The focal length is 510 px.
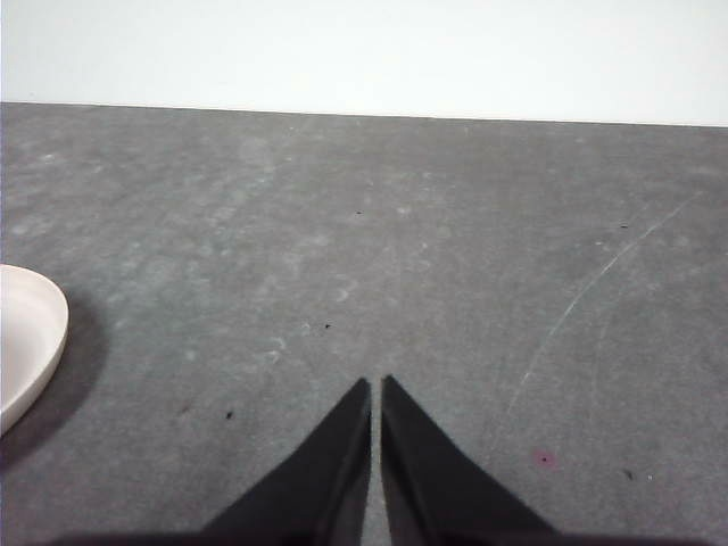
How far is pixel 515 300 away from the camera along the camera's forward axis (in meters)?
0.351

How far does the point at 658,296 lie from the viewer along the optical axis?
0.355 meters

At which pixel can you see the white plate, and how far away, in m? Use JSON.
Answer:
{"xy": [29, 342], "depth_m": 0.300}

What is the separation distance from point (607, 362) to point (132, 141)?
1.886 feet

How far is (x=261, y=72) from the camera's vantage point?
2.260 feet

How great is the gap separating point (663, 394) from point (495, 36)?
1.616ft

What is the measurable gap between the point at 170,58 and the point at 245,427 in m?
0.608

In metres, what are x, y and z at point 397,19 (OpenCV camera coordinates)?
(0.030, -0.308, 0.631)

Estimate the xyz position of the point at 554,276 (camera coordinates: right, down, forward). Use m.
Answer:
(0.132, 0.004, 0.375)

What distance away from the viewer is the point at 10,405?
246 millimetres

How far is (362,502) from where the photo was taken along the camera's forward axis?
105 mm

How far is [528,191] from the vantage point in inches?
19.65

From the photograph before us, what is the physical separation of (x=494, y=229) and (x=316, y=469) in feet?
1.240

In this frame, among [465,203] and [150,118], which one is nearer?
[465,203]

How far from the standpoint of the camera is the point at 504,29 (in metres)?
0.620

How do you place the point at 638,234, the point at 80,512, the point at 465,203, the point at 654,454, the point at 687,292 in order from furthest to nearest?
the point at 465,203
the point at 638,234
the point at 687,292
the point at 654,454
the point at 80,512

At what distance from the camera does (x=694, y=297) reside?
35.3 cm

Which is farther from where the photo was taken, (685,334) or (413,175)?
(413,175)
